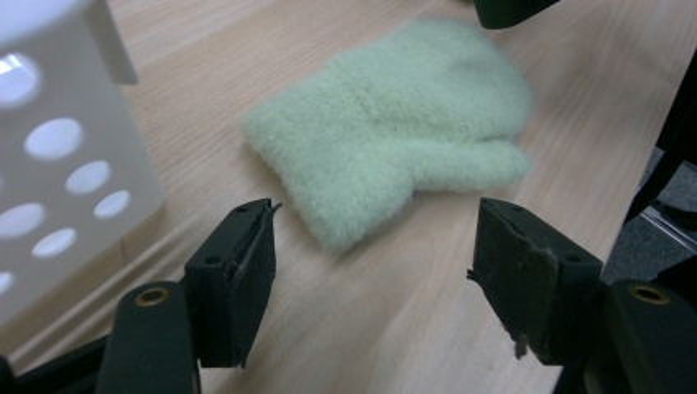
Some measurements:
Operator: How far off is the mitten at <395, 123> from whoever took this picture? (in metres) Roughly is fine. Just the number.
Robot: 0.13
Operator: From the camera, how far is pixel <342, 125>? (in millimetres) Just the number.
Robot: 122
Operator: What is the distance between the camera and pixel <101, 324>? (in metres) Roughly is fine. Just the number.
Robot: 0.10
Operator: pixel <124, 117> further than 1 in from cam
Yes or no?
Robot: yes
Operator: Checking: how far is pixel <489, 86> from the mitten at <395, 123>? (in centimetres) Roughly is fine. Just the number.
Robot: 4
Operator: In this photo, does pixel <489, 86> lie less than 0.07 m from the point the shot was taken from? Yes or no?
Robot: no
